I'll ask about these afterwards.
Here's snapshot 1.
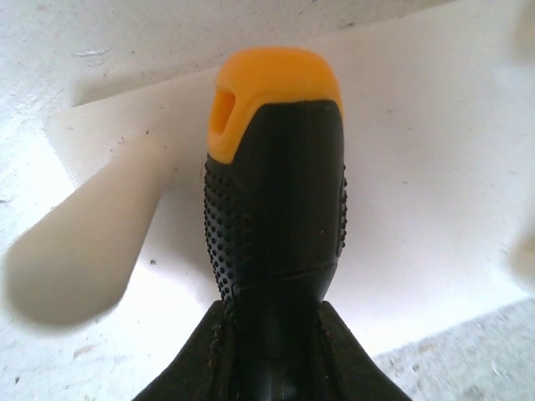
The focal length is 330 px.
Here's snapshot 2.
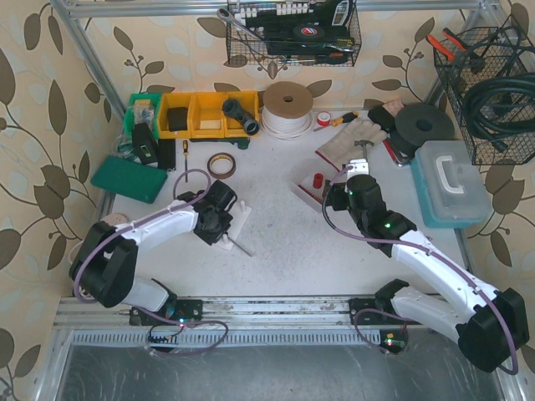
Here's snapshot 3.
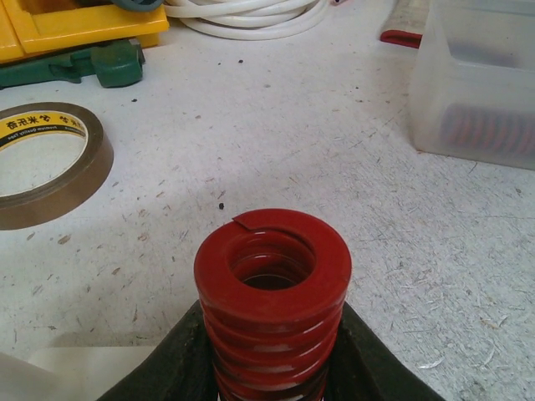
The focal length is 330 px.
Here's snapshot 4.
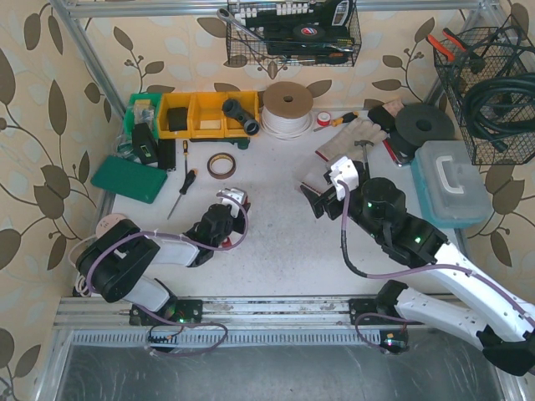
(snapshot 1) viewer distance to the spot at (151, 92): 0.098 m.
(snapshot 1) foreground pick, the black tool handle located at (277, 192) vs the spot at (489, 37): The black tool handle located at (277, 192).
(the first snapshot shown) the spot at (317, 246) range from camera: 0.076 m.
